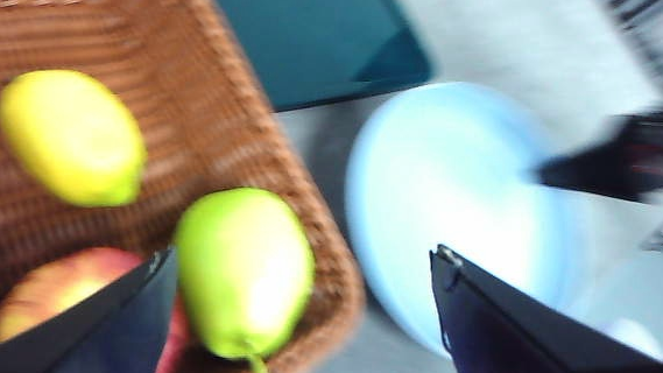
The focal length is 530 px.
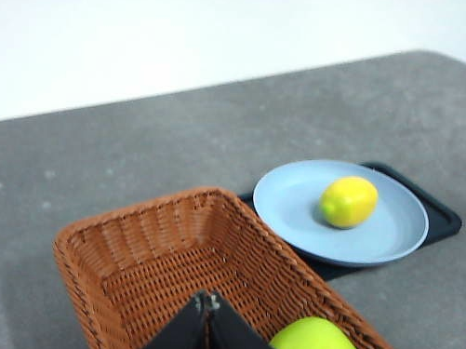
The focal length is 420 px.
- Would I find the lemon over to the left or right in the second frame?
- right
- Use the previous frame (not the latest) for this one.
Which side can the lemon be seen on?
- left
